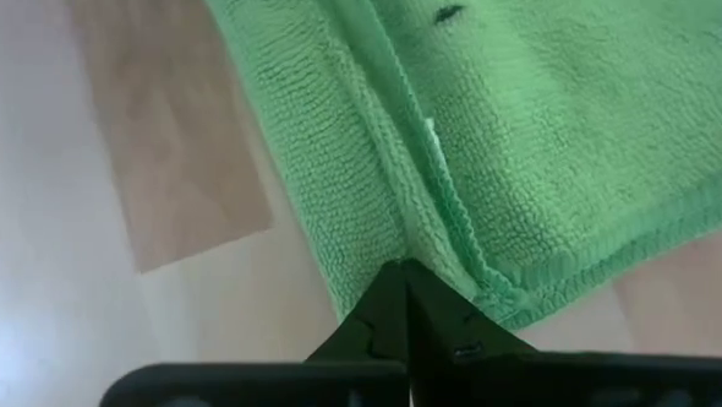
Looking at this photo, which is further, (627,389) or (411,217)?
(411,217)

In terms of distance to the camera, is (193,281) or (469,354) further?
(193,281)

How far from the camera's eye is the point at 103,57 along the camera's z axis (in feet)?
0.39

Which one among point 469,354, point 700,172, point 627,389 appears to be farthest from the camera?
point 700,172

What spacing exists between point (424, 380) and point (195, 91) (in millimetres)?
99

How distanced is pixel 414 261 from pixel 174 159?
7.4cm

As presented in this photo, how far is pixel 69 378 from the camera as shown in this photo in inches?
4.38

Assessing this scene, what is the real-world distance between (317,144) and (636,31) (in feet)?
0.31

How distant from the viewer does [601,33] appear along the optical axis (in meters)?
0.11

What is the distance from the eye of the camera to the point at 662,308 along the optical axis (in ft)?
0.34

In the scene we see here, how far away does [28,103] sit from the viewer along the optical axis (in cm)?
12.0

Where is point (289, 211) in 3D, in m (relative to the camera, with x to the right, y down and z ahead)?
(-0.020, 0.002, 0.112)

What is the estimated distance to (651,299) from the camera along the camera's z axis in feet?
0.35

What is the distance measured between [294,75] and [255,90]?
0.47 inches

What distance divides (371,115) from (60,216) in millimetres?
96

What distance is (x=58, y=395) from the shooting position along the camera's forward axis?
111mm

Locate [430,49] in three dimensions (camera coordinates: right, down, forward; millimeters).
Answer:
(19, -42, 110)

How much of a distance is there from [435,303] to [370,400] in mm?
46

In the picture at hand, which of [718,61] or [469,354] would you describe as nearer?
[469,354]

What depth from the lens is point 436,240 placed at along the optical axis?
0.339 ft

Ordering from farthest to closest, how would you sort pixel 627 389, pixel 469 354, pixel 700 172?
pixel 700 172 → pixel 469 354 → pixel 627 389

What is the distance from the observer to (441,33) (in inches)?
4.34

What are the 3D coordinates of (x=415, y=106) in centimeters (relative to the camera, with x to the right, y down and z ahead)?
(1.5, -2.6, 10.9)
